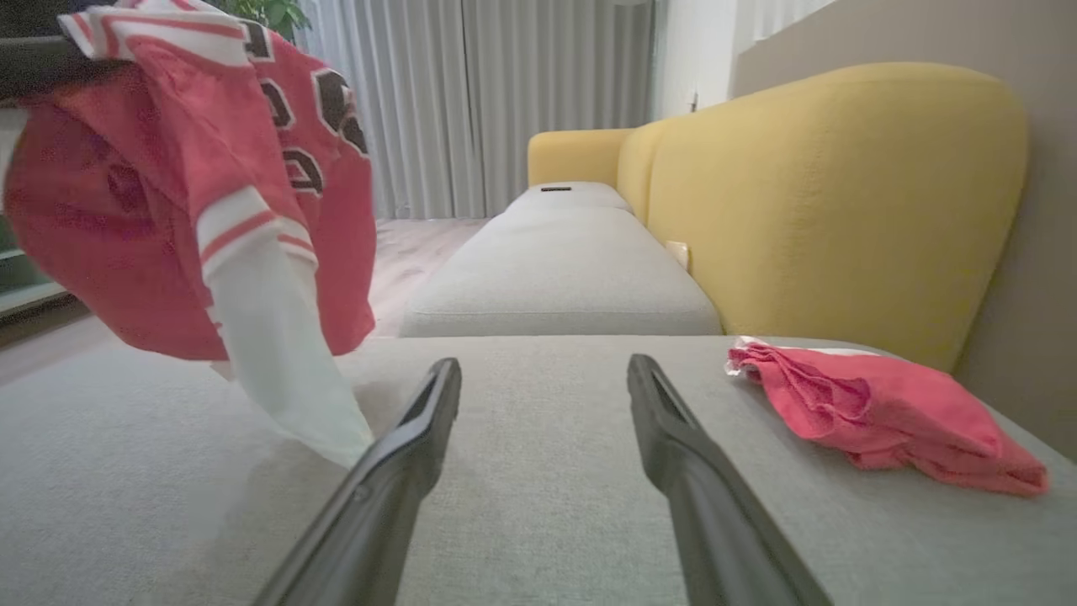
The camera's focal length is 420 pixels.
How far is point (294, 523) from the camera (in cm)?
24.2
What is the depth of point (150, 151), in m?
0.17
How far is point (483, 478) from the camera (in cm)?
26.9
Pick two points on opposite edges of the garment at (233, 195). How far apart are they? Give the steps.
Physical size ≈ 18.4 cm
Opposite edges: (147, 348), (312, 57)
Size in the image = √((312 − 147)² + (348 − 57)²) = 335 px
